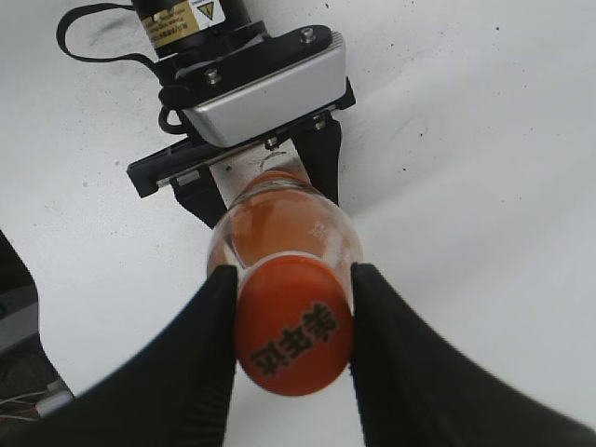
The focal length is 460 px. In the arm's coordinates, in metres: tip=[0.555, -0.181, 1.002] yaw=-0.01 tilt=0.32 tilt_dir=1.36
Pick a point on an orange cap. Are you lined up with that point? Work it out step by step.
Orange cap: at (294, 330)
Going straight down, the gripper lands at: (295, 302)
Offset right in the image: about -0.002 m
Offset up in the image: about 0.000 m
Image right, in the arm's axes = (cos(yaw), sin(yaw)) = (cos(-0.01), sin(-0.01)) = (1.000, -0.010)
Image up, in the arm's axes = (-sin(yaw), cos(yaw)) = (0.010, 1.000)
Move = offset right * image right + offset up * image up = -0.002 * (1.000, -0.010) + 0.000 * (0.010, 1.000) = (-0.002, 0.000) m
New position = tip + move = (0.555, -0.181) + (-0.002, 0.000) = (0.553, -0.181) m
Length of the move = sqrt((-0.002)^2 + 0.000^2) = 0.002 m
Lined up (within 0.02 m)? 0.002 < 0.02, so yes
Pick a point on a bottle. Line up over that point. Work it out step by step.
Bottle: at (291, 242)
Going straight down, the gripper lands at: (295, 302)
Offset right in the image: about 0.000 m
Offset up in the image: about 0.014 m
Image right, in the arm's axes = (cos(yaw), sin(yaw)) = (cos(-0.01), sin(-0.01)) = (1.000, -0.010)
Image up, in the arm's axes = (-sin(yaw), cos(yaw)) = (0.010, 1.000)
Move = offset right * image right + offset up * image up = 0.000 * (1.000, -0.010) + 0.014 * (0.010, 1.000) = (0.000, 0.014) m
New position = tip + move = (0.555, -0.181) + (0.000, 0.014) = (0.555, -0.167) m
Length of the move = sqrt(0.000^2 + 0.014^2) = 0.014 m
Lined up to begin with (within 0.02 m)? 0.014 < 0.02, so yes
